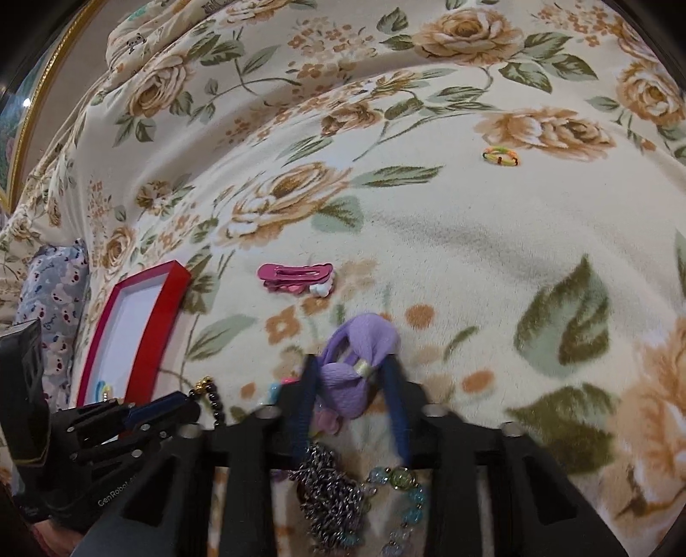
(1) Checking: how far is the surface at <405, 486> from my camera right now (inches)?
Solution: 3.3
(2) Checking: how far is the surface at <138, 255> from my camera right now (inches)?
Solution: 16.4
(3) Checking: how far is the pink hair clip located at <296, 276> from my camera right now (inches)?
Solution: 6.7
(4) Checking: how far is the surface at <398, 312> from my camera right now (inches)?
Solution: 5.2
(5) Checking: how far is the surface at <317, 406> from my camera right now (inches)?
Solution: 4.7
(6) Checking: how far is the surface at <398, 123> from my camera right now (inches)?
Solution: 9.6
